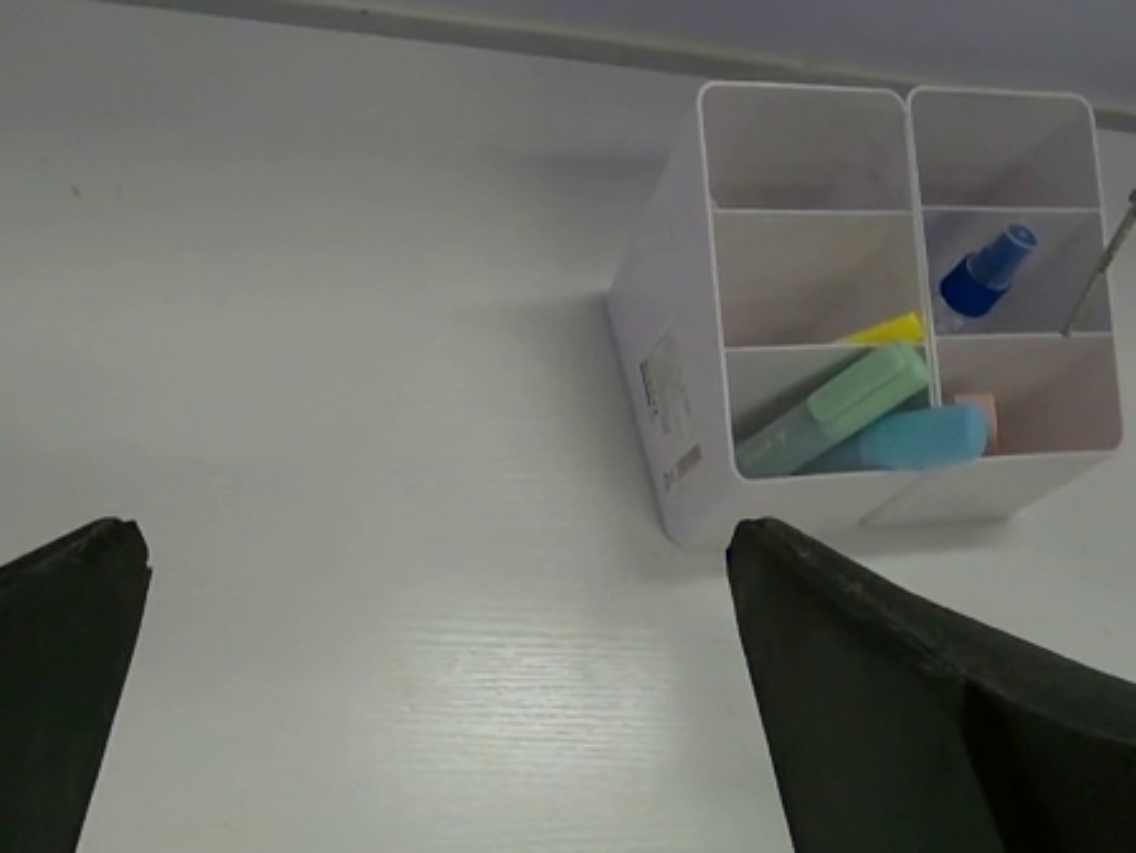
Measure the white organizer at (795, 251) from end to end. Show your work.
Actual size ≈ 21.1 cm
Opposite edges: (612, 324), (1079, 284)
Size in pixels = sqrt((1079 - 612)^2 + (324 - 284)^2) = 469 px
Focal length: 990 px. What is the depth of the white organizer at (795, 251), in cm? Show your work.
Distance from the camera = focal length * actual size / size in pixels = 990 * 21.1 / 469 = 44.5 cm
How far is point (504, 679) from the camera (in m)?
0.393
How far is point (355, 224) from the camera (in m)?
0.491
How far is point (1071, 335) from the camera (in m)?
0.421
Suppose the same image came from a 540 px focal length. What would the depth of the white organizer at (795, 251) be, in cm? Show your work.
Distance from the camera = focal length * actual size / size in pixels = 540 * 21.1 / 469 = 24.3 cm
